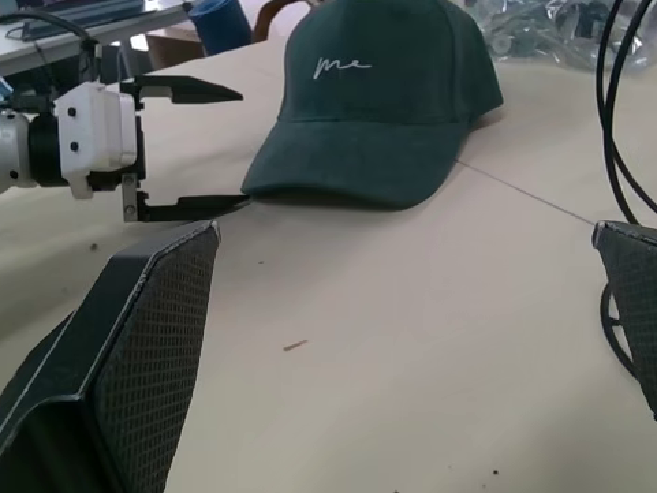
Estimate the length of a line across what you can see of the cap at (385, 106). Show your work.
Physical size ≈ 16.4 cm
Endpoints: (286, 75), (468, 132)
Apparent size = √((468 - 286)² + (132 - 75)²) = 191 px
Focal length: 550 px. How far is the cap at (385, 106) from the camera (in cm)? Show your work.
Depth = focal length × physical size / apparent size = 550 × 16.4 / 191 = 47.2 cm
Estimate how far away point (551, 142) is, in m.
0.438
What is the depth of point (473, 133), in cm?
47.9
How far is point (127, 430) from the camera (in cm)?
6.5
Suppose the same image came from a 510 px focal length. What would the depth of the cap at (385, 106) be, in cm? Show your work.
Depth = focal length × physical size / apparent size = 510 × 16.4 / 191 = 43.8 cm
